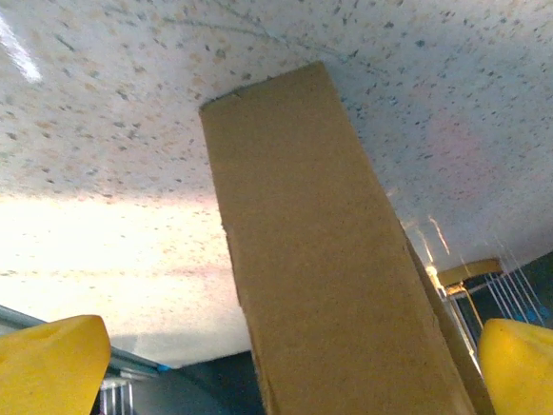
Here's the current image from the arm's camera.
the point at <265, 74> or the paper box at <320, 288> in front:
the paper box at <320, 288>
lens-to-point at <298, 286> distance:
4.2 inches
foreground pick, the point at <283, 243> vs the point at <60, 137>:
the point at <283, 243>
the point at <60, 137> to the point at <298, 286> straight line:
4.2 inches
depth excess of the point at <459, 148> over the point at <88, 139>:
3.0 inches
